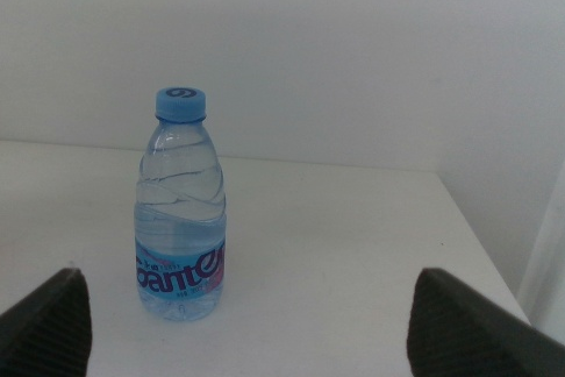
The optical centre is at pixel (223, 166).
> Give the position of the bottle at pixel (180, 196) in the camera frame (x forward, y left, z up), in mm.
(335, 27, -19)
